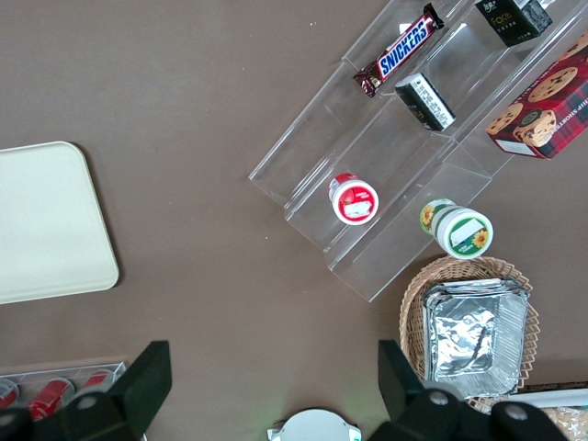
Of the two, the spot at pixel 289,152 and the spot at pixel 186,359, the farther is the spot at pixel 186,359.
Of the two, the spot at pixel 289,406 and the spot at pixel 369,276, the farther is the spot at pixel 289,406.
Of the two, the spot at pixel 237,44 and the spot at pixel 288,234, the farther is the spot at pixel 288,234.
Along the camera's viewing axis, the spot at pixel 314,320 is 0.677 m out.
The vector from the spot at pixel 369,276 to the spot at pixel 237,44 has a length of 0.403 m.
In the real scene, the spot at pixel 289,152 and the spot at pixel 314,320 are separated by 0.312 m, point to point.
